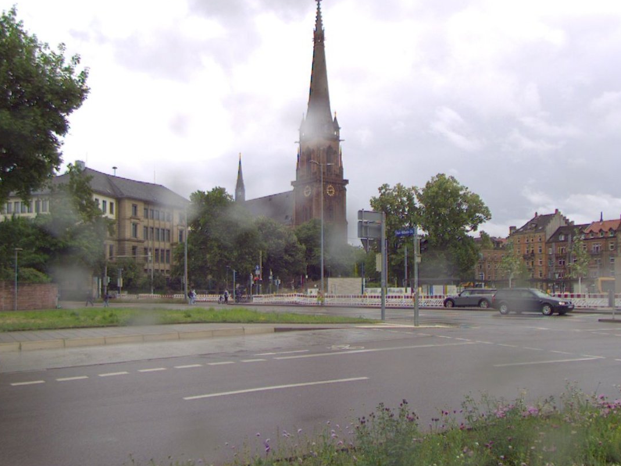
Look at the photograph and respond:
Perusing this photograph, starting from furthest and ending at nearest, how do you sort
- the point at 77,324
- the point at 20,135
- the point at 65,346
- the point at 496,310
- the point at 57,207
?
the point at 57,207, the point at 496,310, the point at 20,135, the point at 77,324, the point at 65,346

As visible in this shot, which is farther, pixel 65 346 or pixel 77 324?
pixel 77 324

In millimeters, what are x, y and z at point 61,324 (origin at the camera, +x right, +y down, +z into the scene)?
(-7028, 2478, 15461)

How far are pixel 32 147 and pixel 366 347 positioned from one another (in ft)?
43.6

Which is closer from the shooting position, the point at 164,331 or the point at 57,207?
the point at 164,331

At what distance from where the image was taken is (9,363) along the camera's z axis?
5.98 m

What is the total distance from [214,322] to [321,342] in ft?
13.5

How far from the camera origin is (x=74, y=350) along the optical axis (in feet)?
44.2

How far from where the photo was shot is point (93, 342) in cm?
1375

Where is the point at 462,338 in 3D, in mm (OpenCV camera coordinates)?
(3626, 2469, 14062)

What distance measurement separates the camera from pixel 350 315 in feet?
73.0

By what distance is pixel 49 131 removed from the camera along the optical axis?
18.5 metres

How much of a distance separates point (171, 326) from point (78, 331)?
7.94 ft

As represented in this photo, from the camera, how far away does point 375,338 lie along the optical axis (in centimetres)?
1381

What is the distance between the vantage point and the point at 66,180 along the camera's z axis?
207ft

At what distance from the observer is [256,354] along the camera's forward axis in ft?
36.4

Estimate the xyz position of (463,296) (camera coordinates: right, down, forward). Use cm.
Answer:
(1079, 442, 4177)

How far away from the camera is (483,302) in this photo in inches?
1502

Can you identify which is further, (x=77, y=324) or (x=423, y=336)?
(x=77, y=324)

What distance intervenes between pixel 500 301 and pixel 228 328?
73.8 ft

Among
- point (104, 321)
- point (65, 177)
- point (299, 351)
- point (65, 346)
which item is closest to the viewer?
point (299, 351)

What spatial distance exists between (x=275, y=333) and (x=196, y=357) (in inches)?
191

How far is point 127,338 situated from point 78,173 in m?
55.0
